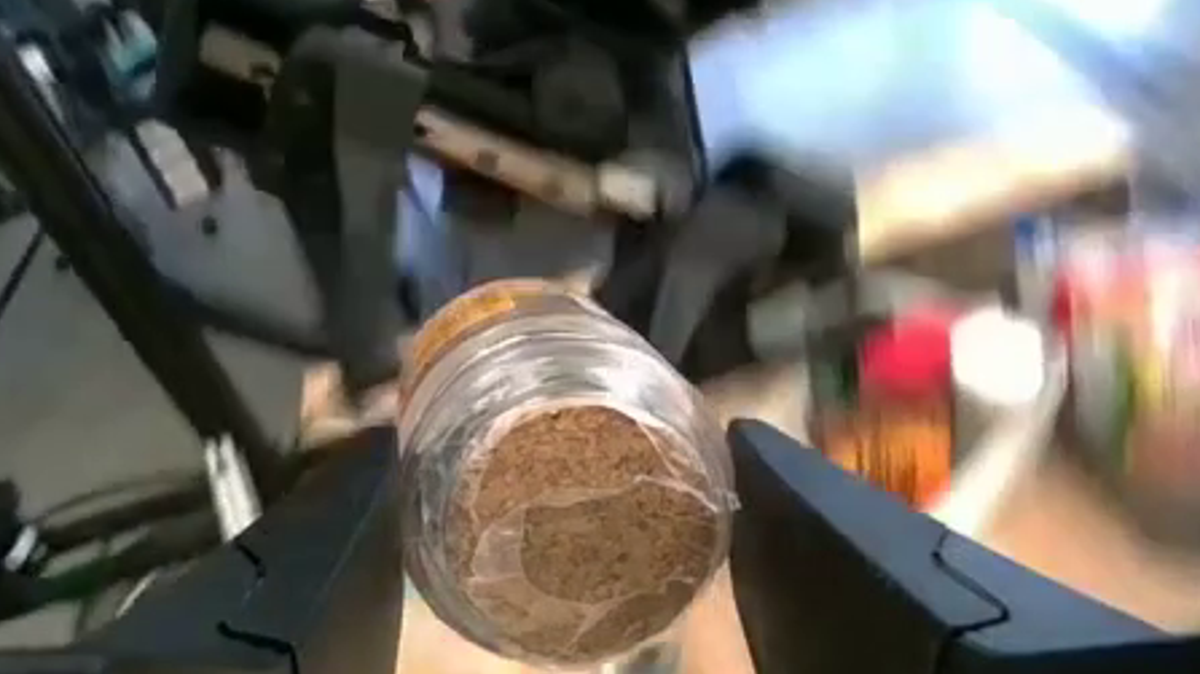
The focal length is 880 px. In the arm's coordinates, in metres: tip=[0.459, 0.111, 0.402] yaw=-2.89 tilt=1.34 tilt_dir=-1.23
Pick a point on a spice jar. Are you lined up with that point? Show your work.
Spice jar: pixel (562, 441)
Where the gripper would land, going straight down: (578, 473)
Gap right in the image ≈ 0.002 m
Gap up in the image ≈ -0.011 m (measured parallel to the ground, though from here the point appears above the landing spot)
Image right, in the arm's axes = (cos(yaw), sin(yaw)) = (cos(-2.89), sin(-2.89)) = (-0.969, -0.249)
Image up, in the arm's axes = (-sin(yaw), cos(yaw)) = (0.249, -0.969)
Move = gap right × image right + gap up × image up = 0.002 × (-0.969, -0.249) + (-0.011) × (0.249, -0.969) = (-0.005, 0.010) m
Goal = tip + move = (0.459, 0.111) + (-0.005, 0.010) = (0.454, 0.121) m
Distance to move = √((-0.005)² + 0.010²) = 0.011 m
Lined up (within 0.02 m)? 0.011 < 0.02, so yes
